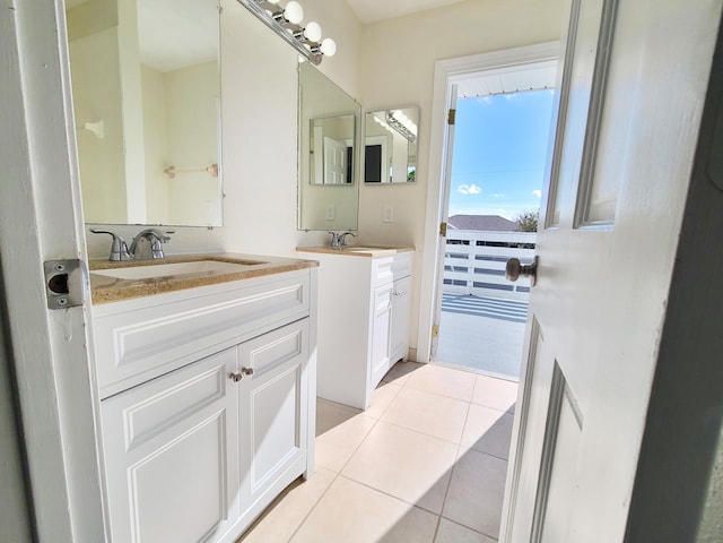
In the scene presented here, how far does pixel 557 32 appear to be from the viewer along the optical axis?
178 centimetres

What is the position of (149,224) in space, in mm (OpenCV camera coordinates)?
(-758, -168, 1086)

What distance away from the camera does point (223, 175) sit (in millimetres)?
1303

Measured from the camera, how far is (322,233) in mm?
2070

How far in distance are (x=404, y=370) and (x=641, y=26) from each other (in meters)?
2.15

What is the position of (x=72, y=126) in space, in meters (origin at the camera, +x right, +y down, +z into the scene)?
(-0.31, -0.16, 0.33)

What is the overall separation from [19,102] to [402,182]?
6.94 ft

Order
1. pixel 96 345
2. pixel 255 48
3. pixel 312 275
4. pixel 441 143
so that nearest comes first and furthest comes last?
pixel 96 345 → pixel 312 275 → pixel 255 48 → pixel 441 143

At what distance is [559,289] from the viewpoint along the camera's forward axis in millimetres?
438

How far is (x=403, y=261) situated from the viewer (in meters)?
2.08

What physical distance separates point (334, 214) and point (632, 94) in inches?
77.2

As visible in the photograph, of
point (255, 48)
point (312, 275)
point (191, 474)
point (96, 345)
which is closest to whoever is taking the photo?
point (96, 345)

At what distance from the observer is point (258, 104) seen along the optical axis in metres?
1.44

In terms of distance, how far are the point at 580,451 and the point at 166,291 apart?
73 centimetres

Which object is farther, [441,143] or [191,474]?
[441,143]

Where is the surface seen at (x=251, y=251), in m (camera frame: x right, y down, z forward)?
(-0.54, -0.10, 1.48)

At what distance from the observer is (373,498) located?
1154 millimetres

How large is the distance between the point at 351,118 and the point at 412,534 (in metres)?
2.34

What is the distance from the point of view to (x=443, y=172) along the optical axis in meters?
2.14

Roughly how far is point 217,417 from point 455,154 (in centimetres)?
210

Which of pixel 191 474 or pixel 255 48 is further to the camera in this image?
pixel 255 48

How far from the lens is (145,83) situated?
3.40 feet

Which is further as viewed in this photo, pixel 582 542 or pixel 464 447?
pixel 464 447
